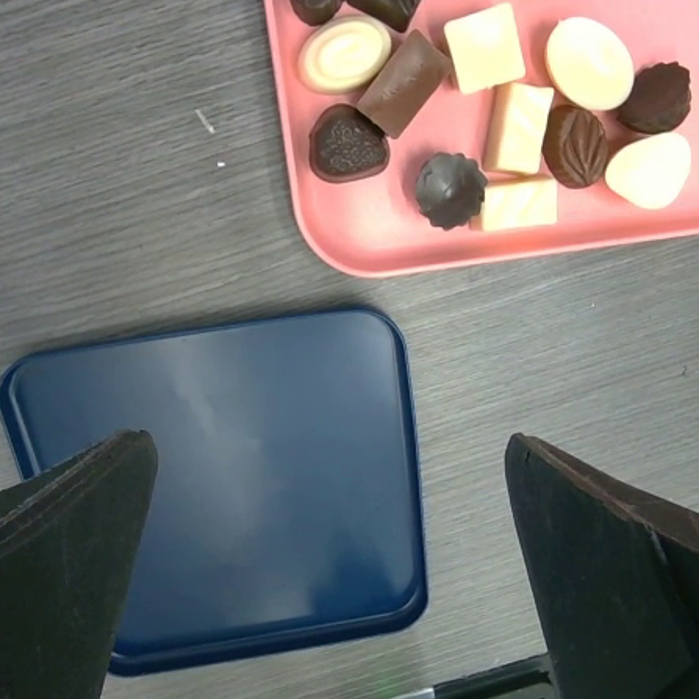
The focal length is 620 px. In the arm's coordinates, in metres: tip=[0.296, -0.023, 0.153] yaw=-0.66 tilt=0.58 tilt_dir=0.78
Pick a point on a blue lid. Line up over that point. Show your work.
Blue lid: at (283, 540)
Where the gripper would land: (306, 319)
Error right in the picture ≈ -0.013 m
Error up in the picture ≈ -0.120 m
Picture right, in the arm's axes = (cos(yaw), sin(yaw)) = (cos(-0.66), sin(-0.66)) = (0.790, -0.613)
Picture up, in the arm's axes = (-sin(yaw), cos(yaw)) = (0.613, 0.790)
Move = error right × picture right + error up × picture up = -0.013 × (0.790, -0.613) + (-0.120) × (0.613, 0.790) = (-0.084, -0.087) m
Target = tip + move = (0.296, -0.023) + (-0.084, -0.087) = (0.212, -0.110) m
Length of the move = √((-0.084)² + (-0.087)²) = 0.121 m
Lined up already (within 0.02 m)? 0.121 ≥ 0.02, so no
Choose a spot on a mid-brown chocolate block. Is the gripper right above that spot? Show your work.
Mid-brown chocolate block: at (415, 71)
Where the gripper would land: (306, 319)
Error right in the picture ≈ 0.042 m
Error up in the picture ≈ 0.101 m
Picture right, in the arm's axes = (cos(yaw), sin(yaw)) = (cos(-0.66), sin(-0.66)) = (0.790, -0.613)
Picture up, in the arm's axes = (-sin(yaw), cos(yaw)) = (0.613, 0.790)
Move = error right × picture right + error up × picture up = 0.042 × (0.790, -0.613) + 0.101 × (0.613, 0.790) = (0.095, 0.054) m
Target = tip + move = (0.296, -0.023) + (0.095, 0.054) = (0.391, 0.031) m
Length of the move = √(0.095² + 0.054²) = 0.109 m
Lined up (within 0.02 m)? 0.109 ≥ 0.02, so no
